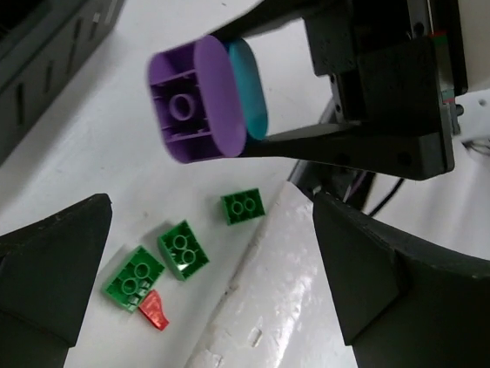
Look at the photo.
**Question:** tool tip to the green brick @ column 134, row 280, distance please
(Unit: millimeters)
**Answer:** 176 mm

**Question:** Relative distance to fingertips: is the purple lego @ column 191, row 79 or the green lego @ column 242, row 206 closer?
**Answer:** The purple lego

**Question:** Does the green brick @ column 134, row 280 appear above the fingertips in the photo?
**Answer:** No

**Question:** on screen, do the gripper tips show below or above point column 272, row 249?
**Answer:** Above

